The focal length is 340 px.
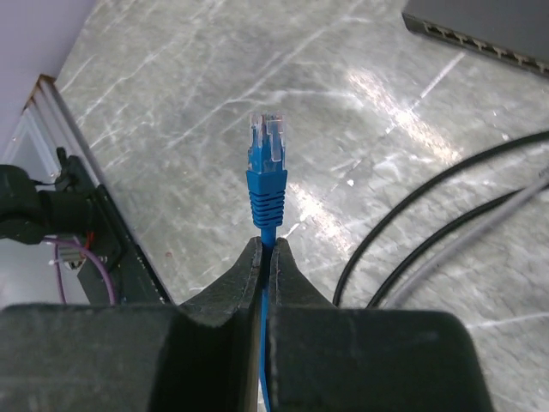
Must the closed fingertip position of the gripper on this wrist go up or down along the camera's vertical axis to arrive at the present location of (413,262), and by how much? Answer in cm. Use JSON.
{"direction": "down", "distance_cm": 2.9}

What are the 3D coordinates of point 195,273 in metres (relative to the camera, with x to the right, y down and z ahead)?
(-0.100, 0.081, 0.395)

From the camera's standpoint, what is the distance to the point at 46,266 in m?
0.559

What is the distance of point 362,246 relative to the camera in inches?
11.55

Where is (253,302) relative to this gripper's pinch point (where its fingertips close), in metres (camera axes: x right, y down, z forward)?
(-0.001, 0.005, -0.068)

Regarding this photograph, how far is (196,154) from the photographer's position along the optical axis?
15.86 inches

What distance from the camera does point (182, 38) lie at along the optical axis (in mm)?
426

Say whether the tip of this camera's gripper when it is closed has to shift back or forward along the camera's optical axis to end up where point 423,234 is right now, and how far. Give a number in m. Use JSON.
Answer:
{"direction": "forward", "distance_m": 0.123}

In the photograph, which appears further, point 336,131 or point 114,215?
point 114,215

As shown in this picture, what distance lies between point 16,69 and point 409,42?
0.640 metres

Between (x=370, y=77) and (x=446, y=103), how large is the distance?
7.0 centimetres

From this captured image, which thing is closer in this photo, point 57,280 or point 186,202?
point 186,202

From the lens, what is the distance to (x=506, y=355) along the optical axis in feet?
0.787

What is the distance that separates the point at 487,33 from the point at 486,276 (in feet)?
0.573

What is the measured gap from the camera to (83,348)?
3.2 cm

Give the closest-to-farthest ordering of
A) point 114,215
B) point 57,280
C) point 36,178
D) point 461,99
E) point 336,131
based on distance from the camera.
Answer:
point 461,99
point 336,131
point 114,215
point 57,280
point 36,178

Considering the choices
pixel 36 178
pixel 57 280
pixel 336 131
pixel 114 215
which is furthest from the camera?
pixel 36 178

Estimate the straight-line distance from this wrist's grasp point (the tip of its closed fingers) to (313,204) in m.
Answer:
0.178

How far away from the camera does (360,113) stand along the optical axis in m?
0.303

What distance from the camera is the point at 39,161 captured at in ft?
1.946

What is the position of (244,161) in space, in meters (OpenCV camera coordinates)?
(-0.039, -0.046, 0.366)

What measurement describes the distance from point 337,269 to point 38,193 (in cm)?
40.1

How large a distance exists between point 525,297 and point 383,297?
100 mm

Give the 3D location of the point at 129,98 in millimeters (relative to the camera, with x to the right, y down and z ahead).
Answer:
(-214, -150, 475)

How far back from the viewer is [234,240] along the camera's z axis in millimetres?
368

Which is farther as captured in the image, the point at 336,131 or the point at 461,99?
the point at 336,131

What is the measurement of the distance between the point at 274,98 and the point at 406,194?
167 mm
